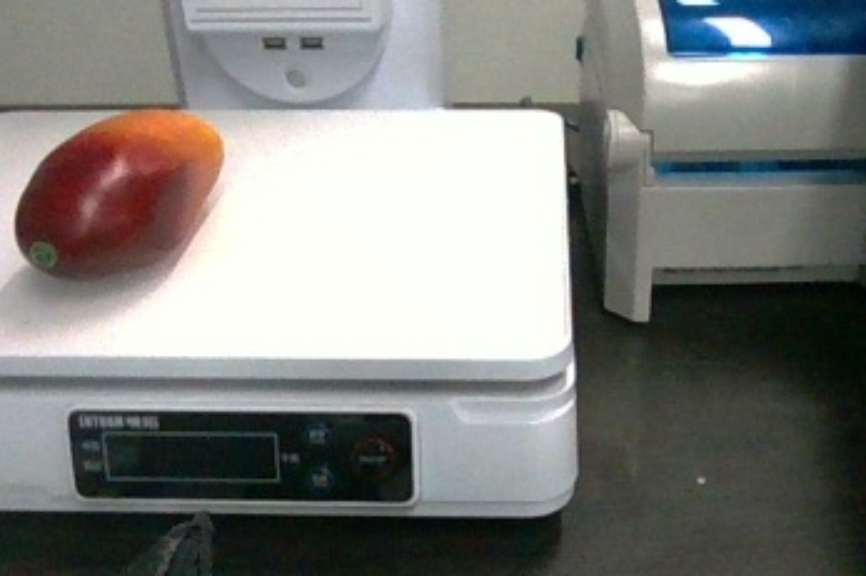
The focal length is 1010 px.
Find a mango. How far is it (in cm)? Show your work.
Location: (118, 190)
Opposite edges: (23, 194), (213, 194)
Size in the image = 213 - 23 = 190 px
Physical size ≈ 7.7 cm
Distance = focal length * physical size / size in the image = 1010 * 7.7 / 190 = 40.9 cm
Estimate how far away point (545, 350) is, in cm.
37.4
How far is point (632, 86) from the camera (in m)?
0.509
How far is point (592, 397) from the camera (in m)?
0.503
